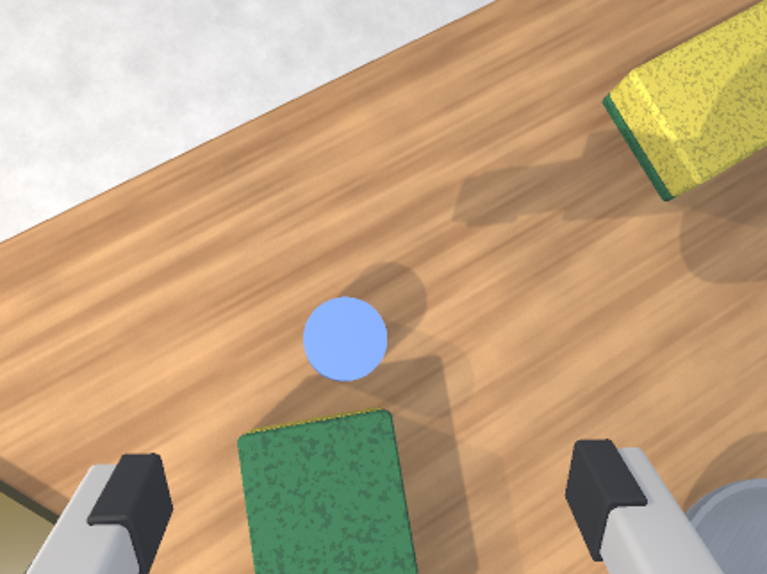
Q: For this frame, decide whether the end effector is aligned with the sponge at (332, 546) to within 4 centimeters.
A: no
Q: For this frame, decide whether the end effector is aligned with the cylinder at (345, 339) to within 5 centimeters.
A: yes
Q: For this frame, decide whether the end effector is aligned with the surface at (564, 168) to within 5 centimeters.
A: no
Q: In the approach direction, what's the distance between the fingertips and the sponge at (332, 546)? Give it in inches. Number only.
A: 2.2
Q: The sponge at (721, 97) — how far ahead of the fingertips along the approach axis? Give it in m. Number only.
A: 0.174
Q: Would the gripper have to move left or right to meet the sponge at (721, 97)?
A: right
